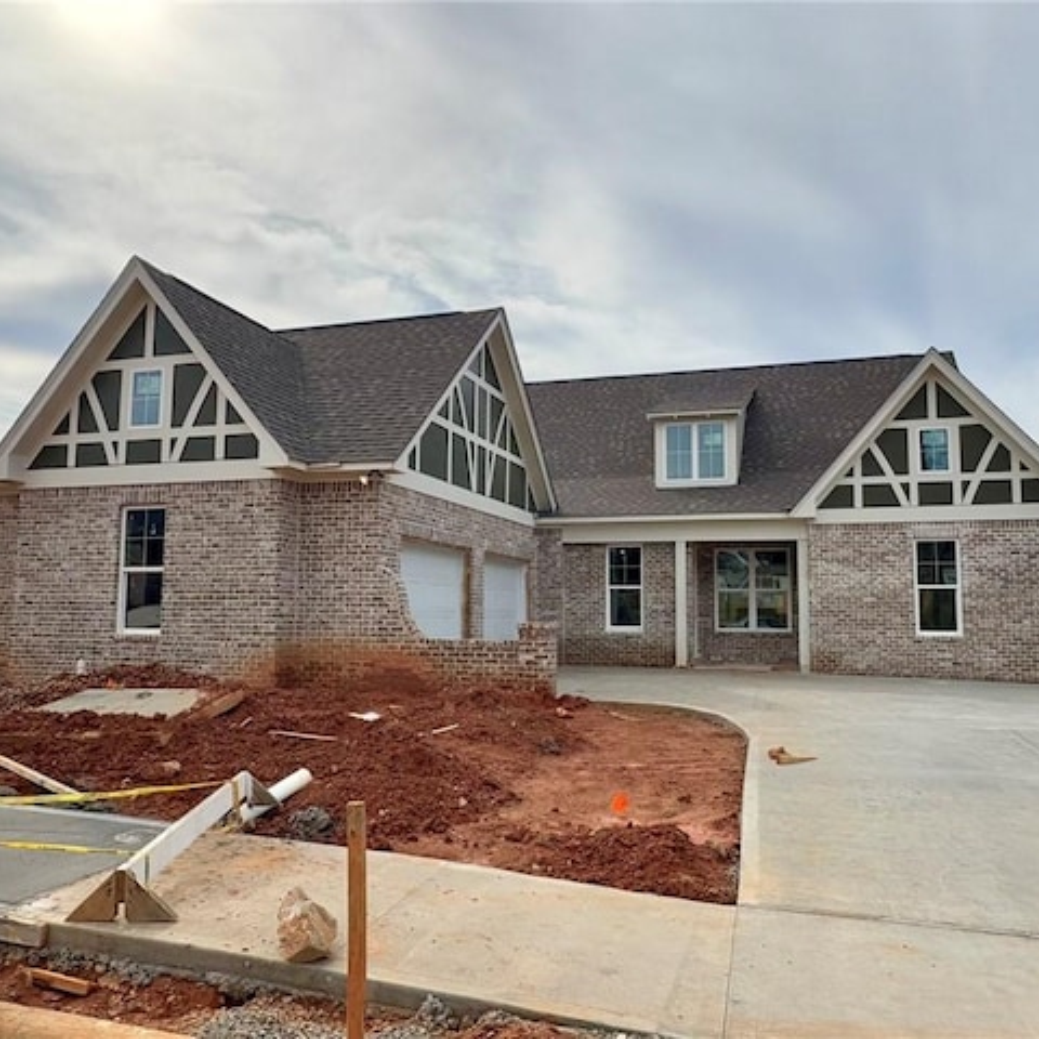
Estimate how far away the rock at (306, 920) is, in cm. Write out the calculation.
Edges: (301, 888), (301, 964)
Actual span ≈ 35.9 cm
Span in the image = 964 - 888 = 76 px
Focal length ≈ 840 px
Depth = focal length · actual span / span in the image = 840 · 35.9 / 76 = 396.8 cm
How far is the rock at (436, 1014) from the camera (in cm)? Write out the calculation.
Edges: (422, 1000), (453, 1030)
Actual span ≈ 18.8 cm
Span in the image = √((453 - 422)² + (1030 - 1000)²) = 43 px
Depth = focal length · actual span / span in the image = 840 · 18.8 / 43 = 367.3 cm
